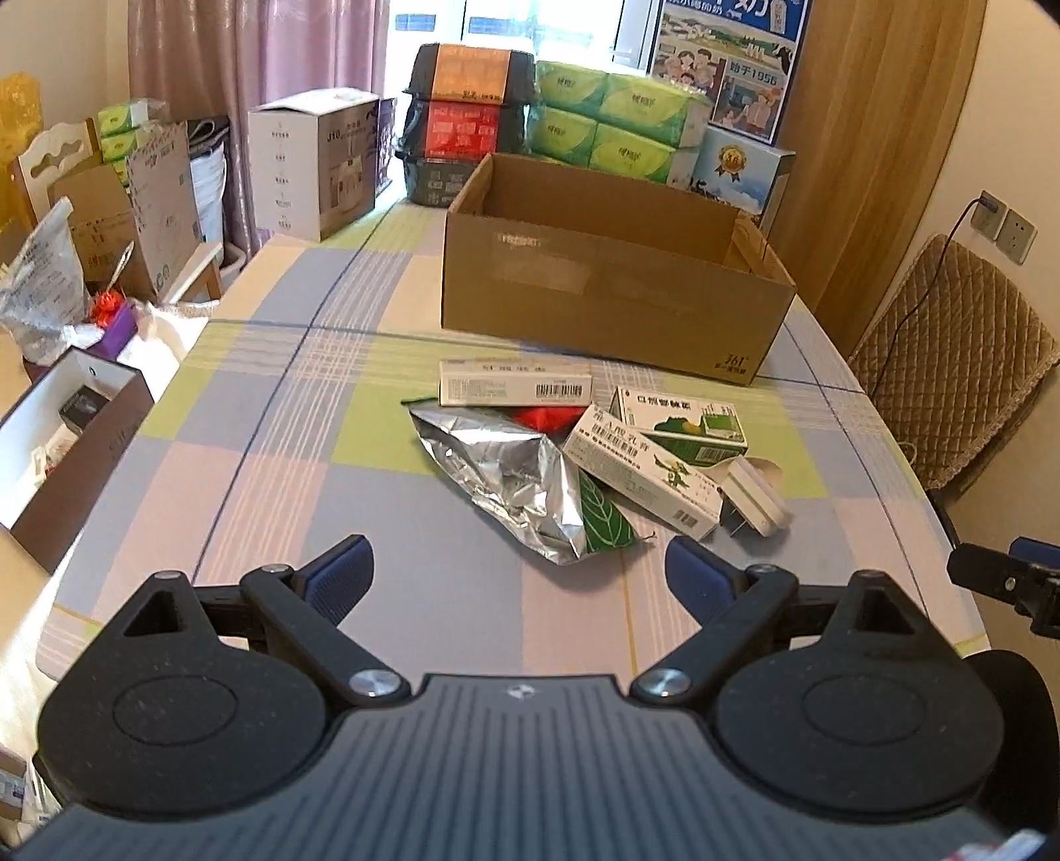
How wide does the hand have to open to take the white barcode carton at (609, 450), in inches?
1.8 inches
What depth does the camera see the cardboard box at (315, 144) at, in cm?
49.4 centimetres
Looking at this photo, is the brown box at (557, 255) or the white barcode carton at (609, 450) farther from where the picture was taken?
The brown box
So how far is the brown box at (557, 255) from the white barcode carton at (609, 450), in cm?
18.4 centimetres
